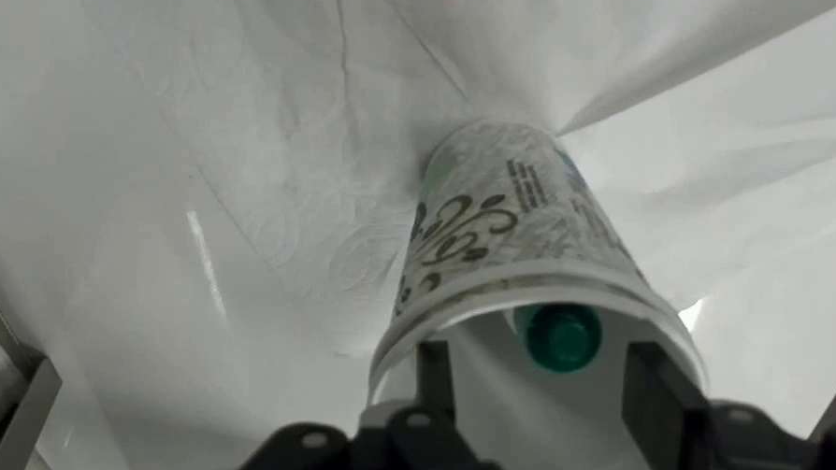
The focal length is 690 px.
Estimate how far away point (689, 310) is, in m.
0.33
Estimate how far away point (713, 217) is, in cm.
29.0
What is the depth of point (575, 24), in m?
0.23
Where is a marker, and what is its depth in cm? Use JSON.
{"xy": [562, 337], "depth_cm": 17.8}
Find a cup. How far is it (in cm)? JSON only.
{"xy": [507, 230], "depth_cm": 17.9}
